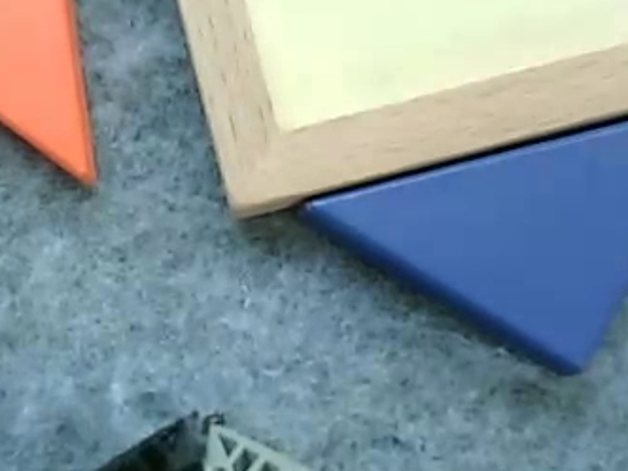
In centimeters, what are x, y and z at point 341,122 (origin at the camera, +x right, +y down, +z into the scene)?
(0.4, -1.7, 12.9)

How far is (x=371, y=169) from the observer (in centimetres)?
12.7

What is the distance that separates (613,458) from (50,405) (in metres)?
0.09

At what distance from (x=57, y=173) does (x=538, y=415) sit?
83mm

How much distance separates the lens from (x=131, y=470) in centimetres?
11.0

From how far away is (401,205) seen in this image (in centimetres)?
12.7

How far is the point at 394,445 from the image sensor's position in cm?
13.0

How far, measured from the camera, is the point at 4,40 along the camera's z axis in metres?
0.13

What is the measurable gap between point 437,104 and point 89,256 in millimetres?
58

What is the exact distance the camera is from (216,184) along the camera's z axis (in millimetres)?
135

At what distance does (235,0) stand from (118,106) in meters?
0.02

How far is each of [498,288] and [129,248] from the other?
5.6 cm

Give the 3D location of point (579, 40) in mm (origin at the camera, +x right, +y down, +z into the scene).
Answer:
(41, -30, 139)

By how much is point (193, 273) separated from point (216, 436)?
0.03m

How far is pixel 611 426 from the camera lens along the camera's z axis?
13.2cm

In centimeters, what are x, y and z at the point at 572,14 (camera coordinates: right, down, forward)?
(3.9, -3.4, 13.9)

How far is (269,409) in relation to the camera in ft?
0.43

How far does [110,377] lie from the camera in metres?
0.13
